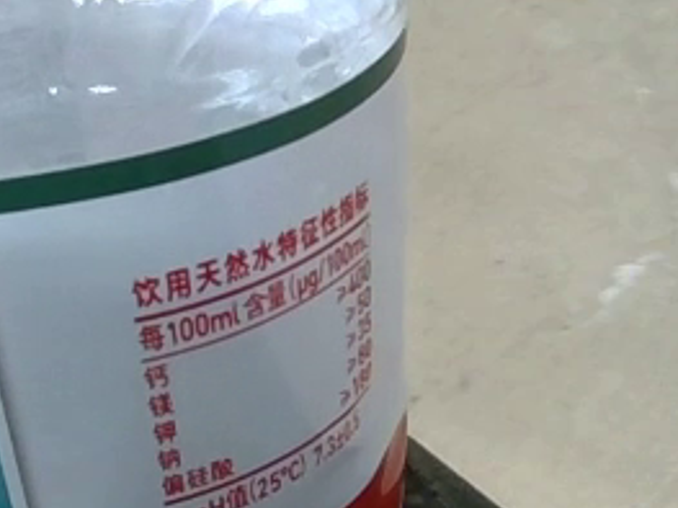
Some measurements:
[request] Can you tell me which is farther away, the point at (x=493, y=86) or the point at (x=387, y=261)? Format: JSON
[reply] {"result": "point at (x=493, y=86)"}
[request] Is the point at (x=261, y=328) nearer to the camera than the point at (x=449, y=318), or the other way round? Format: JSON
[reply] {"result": "point at (x=261, y=328)"}
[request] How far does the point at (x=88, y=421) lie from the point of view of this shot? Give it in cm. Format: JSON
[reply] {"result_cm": 7.9}
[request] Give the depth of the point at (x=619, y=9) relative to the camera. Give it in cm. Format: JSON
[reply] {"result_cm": 33.5}
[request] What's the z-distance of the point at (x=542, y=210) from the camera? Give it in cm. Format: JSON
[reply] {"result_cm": 33.3}
